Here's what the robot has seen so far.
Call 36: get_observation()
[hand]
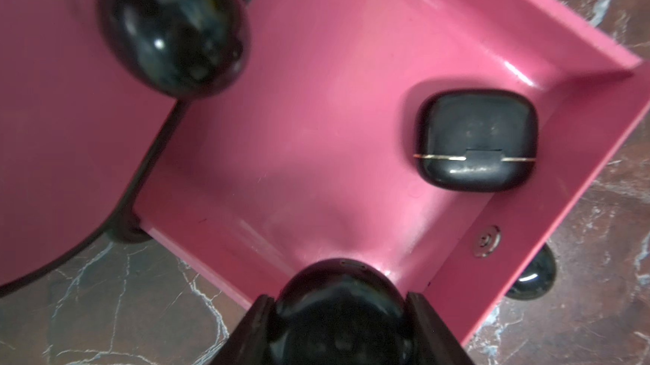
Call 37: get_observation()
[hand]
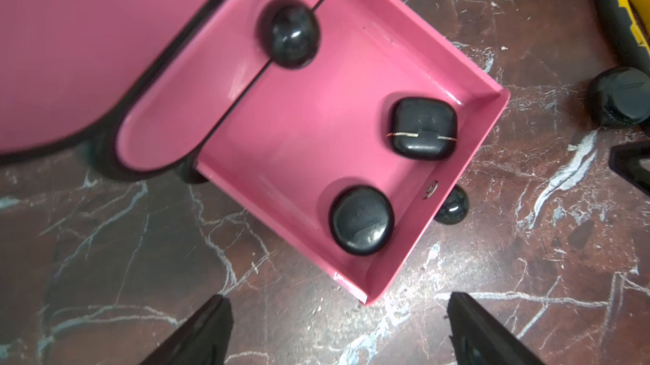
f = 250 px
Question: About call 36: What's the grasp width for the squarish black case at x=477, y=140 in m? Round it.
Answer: 0.05m

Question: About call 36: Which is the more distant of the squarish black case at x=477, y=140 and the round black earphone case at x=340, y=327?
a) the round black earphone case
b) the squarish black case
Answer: b)

